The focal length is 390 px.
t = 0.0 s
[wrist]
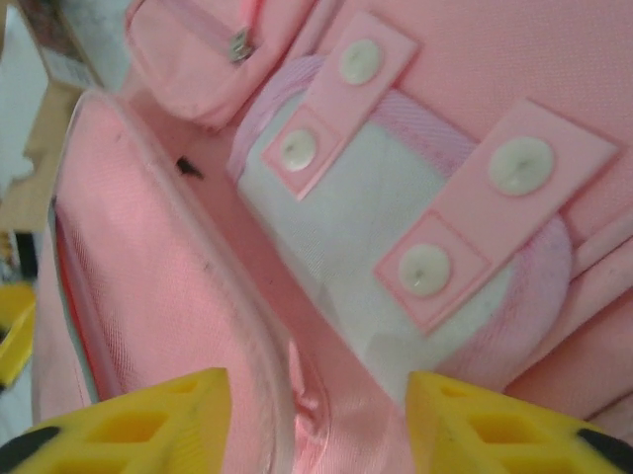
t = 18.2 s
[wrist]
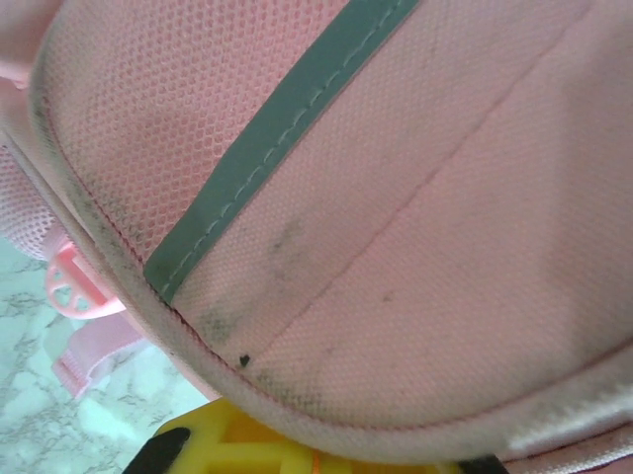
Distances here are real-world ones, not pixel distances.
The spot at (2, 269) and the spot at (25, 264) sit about 1.8 centimeters from each other.
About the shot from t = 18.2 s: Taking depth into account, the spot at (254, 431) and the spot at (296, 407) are 0.9 centimeters apart.
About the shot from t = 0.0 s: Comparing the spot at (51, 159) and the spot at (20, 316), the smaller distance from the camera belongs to the spot at (20, 316).
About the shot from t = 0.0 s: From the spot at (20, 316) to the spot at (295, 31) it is 24.5 centimeters.
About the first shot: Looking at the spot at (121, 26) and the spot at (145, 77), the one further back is the spot at (121, 26).
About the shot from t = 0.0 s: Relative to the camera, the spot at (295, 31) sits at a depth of 15.2 centimeters.
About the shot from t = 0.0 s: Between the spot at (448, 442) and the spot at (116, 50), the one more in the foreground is the spot at (448, 442).
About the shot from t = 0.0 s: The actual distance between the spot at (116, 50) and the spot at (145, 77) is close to 26.8 centimeters.
